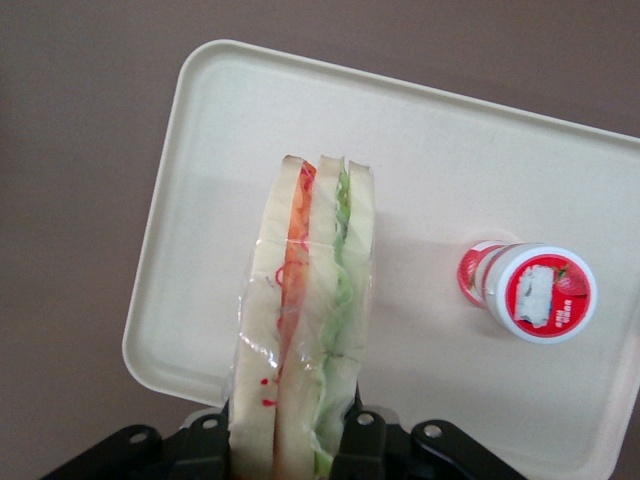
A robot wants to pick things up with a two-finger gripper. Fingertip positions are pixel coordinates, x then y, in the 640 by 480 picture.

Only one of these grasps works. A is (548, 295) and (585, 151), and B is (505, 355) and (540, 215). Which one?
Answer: B

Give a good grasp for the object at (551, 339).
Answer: [[498, 343], [544, 228]]

